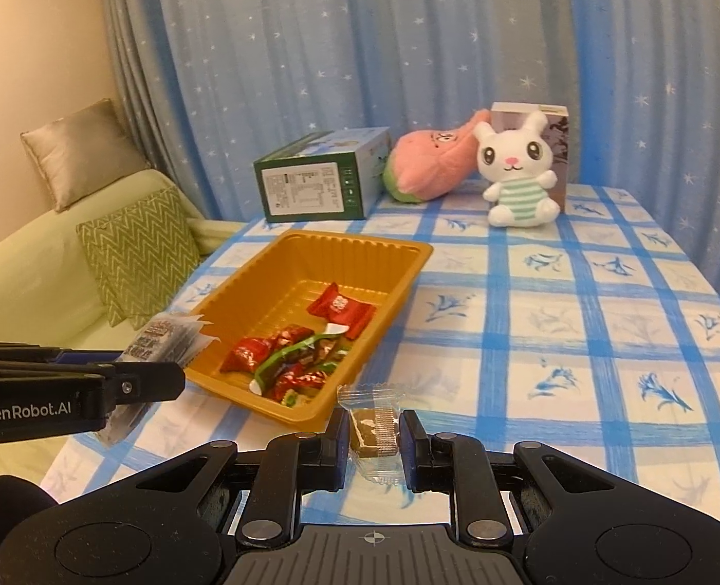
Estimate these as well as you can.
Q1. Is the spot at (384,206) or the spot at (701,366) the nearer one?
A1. The spot at (701,366)

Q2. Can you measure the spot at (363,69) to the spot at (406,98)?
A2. 6.1 inches

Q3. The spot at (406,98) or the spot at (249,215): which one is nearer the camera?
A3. The spot at (406,98)

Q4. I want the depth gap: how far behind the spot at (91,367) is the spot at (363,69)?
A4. 30.4 inches

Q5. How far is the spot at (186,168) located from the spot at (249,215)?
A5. 13.7 inches

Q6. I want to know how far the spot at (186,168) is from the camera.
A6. 54.7 inches

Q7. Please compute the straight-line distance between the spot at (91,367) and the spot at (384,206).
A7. 25.7 inches

